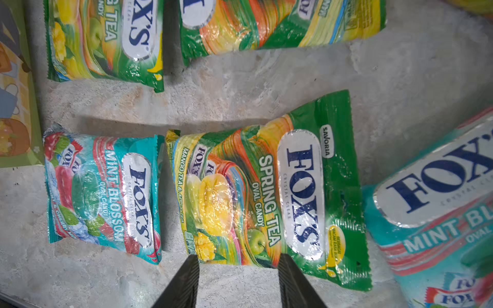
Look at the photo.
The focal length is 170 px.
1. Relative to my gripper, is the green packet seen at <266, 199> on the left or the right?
right
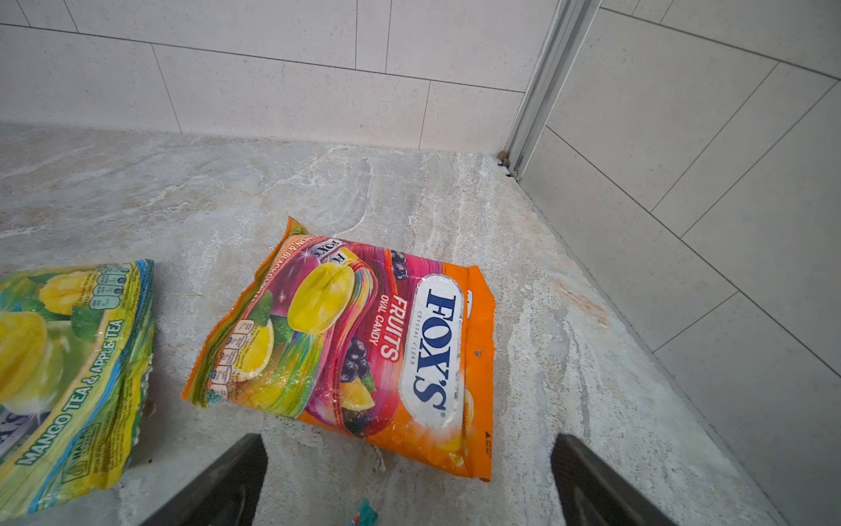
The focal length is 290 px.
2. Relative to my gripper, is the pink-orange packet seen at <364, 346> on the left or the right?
left
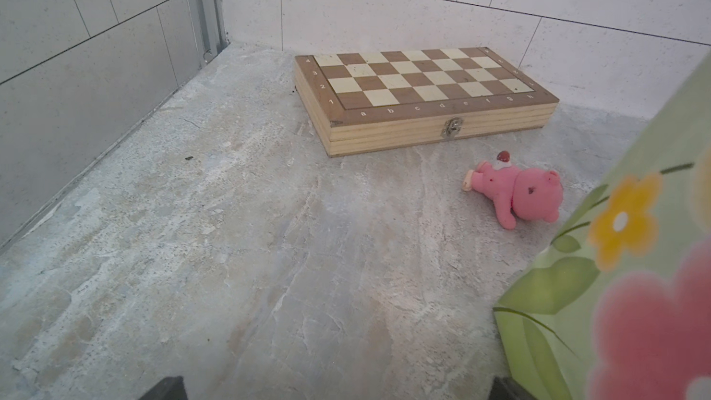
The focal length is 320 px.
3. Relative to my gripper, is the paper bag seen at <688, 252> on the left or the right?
right
